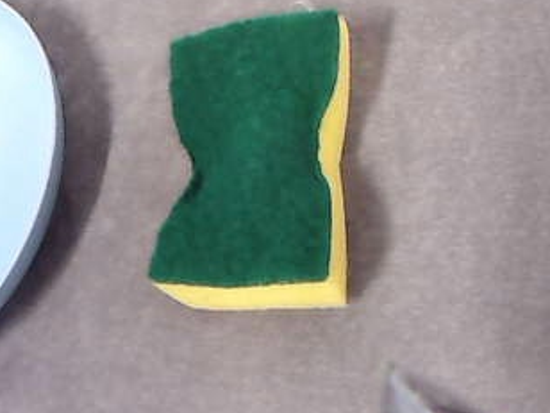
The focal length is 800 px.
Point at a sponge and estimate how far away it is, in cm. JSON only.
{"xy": [250, 240], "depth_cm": 26.6}
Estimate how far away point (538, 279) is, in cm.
25.0
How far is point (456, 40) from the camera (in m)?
0.288
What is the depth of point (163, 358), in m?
0.306
